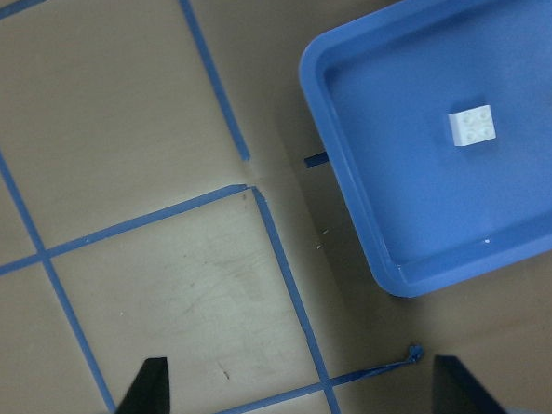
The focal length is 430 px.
Give the depth of the spot at [426, 144] relative to the camera. (Unit: mm)
=> 434
Checking: how far is the spot at [302, 239] from the spot at [278, 301] (mm)?
=> 73
Measure the straight-line distance from the spot at [222, 354] to the spot at [314, 211]. (Unit: mm)
=> 189
How far off is the spot at [302, 239] from whoever took this picture (mm)?
=> 453
Guess how far the spot at [278, 301] is from the lens. (Unit: mm)
=> 465
